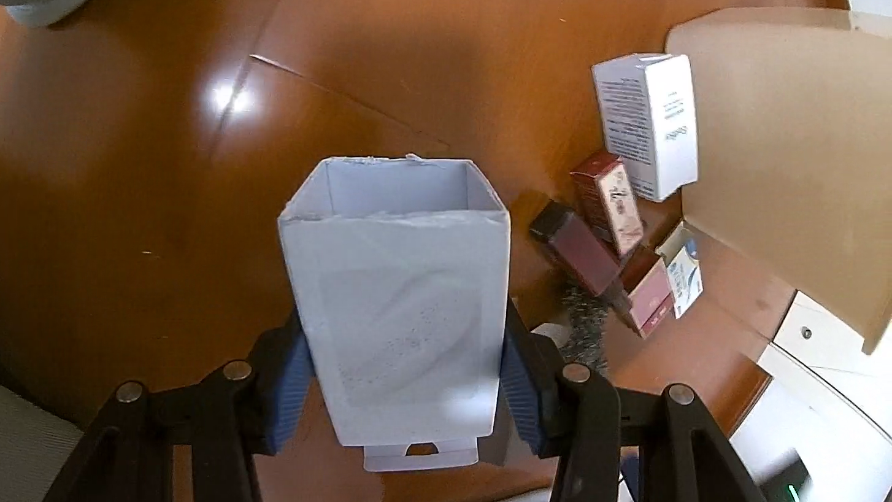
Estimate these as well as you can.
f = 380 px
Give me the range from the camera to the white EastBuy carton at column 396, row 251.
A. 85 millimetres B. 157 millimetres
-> A. 85 millimetres
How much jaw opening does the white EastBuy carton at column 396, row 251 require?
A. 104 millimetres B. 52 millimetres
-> B. 52 millimetres
